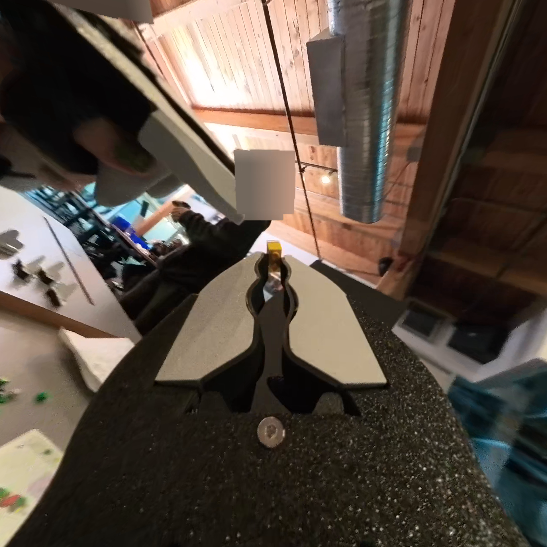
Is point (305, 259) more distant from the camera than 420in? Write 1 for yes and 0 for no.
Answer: 0
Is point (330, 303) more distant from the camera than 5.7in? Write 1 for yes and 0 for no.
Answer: 0
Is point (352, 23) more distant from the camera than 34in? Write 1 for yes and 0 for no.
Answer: 1
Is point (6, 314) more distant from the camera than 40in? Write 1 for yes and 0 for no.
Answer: 0
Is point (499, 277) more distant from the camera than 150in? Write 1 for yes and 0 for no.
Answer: 0
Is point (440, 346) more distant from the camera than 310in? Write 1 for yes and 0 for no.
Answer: 0
